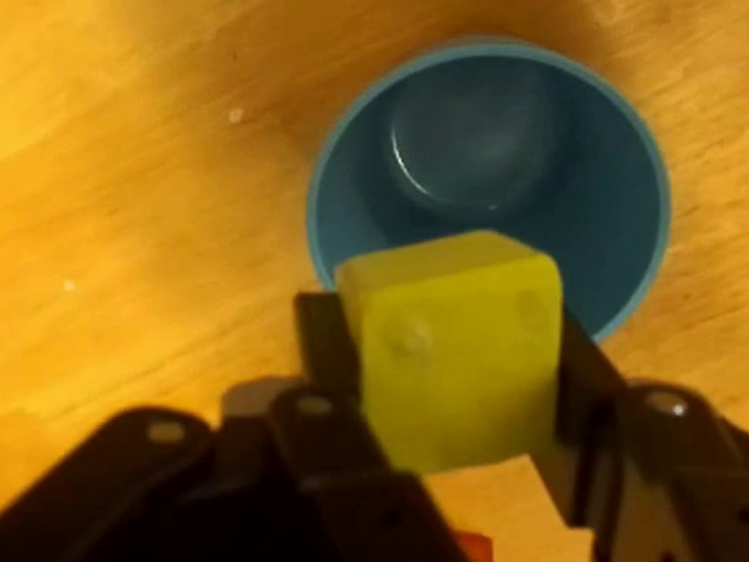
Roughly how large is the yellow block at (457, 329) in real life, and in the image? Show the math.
Physical size ~ 3.4 cm
Endpoints: (441, 239), (483, 465)
Apparent size = sqrt((483 - 441)**2 + (465 - 239)**2) = 230 px
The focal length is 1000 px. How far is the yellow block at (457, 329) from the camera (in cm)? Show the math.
Distance = focal length * physical size / apparent size = 1000 * 3.4 / 230 = 14.8 cm
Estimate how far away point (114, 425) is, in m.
0.119
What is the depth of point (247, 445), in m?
0.124
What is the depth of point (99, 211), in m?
0.343
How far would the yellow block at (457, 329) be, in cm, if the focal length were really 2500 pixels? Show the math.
Distance = focal length * physical size / apparent size = 2500 * 3.4 / 230 = 37.0 cm
